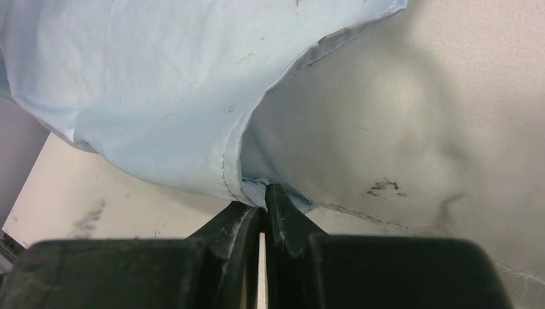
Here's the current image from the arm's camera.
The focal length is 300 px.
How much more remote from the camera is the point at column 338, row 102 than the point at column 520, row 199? Approx. 5.6 cm
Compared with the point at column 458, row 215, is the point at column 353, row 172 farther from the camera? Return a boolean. True
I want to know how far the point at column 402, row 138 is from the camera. Approx. 23.0 cm
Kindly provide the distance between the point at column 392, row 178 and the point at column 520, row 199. Approx. 8.0 cm
